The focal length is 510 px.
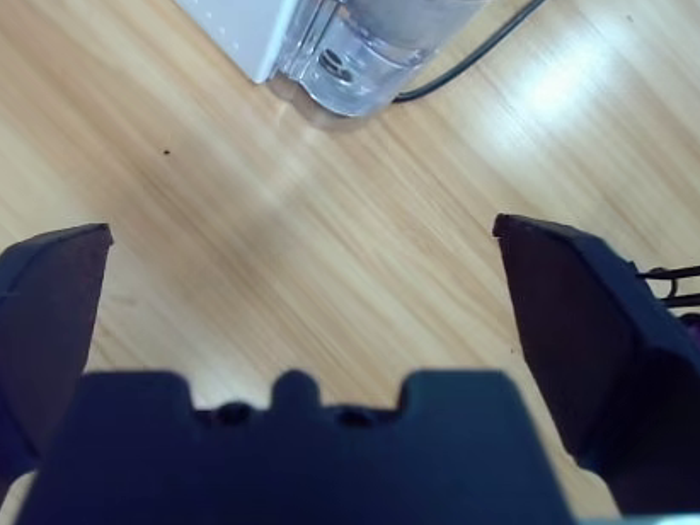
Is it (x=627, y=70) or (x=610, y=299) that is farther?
(x=627, y=70)

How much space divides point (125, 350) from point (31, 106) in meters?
0.15

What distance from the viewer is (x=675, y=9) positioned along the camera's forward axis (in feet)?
1.55

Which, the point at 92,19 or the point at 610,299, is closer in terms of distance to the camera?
the point at 610,299

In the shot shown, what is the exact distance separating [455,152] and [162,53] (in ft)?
0.68

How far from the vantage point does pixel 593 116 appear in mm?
417

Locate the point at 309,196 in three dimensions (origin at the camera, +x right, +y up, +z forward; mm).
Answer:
(-26, 42, 324)

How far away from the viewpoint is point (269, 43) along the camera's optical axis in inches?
10.86

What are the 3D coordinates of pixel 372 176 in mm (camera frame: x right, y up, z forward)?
(15, 58, 342)

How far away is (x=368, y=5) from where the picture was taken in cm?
22.2

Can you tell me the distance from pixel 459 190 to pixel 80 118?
25.0cm

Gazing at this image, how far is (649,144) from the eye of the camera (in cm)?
43.3

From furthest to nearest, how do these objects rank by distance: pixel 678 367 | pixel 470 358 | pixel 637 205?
pixel 637 205 > pixel 470 358 > pixel 678 367

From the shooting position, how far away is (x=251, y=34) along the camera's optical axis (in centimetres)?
28.0

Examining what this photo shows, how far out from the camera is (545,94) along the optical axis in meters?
0.40

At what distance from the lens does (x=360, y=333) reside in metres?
0.32

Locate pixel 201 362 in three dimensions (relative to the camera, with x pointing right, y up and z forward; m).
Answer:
(-0.085, -0.057, 0.284)

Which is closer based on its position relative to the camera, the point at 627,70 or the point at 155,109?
the point at 155,109

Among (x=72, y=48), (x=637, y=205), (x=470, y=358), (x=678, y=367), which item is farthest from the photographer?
(x=637, y=205)

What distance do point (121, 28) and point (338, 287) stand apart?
0.21m

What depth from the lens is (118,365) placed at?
269 mm

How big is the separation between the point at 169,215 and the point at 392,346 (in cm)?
16.1

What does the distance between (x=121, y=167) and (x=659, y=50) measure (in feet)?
1.48
